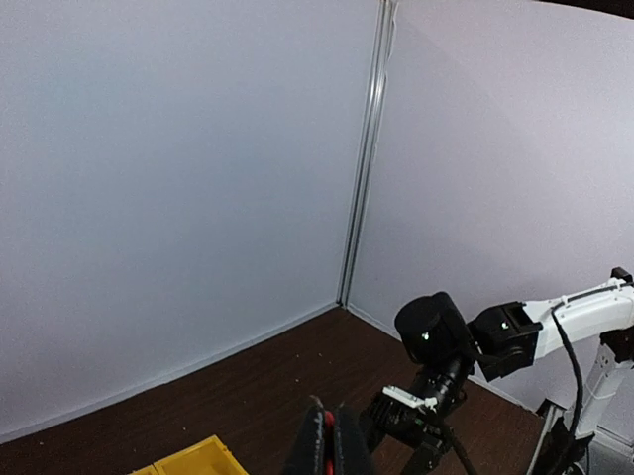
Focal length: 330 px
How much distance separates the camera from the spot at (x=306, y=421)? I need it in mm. 81 millimeters
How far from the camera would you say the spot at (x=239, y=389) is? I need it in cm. 67.5 centimeters
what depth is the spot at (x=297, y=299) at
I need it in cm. 94.6 centimeters
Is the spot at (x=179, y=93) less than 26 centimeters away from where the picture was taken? No
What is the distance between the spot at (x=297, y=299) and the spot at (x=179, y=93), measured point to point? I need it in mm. 632 millimeters
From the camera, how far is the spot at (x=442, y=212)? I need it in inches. 32.3 inches
